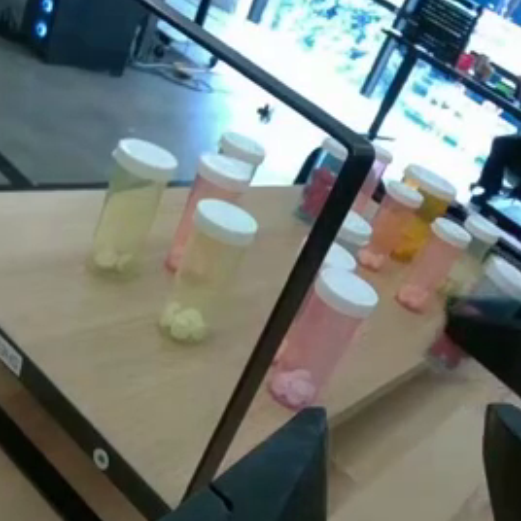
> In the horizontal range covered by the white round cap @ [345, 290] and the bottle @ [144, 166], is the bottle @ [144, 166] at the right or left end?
left
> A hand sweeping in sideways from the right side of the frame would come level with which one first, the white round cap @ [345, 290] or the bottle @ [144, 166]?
the white round cap
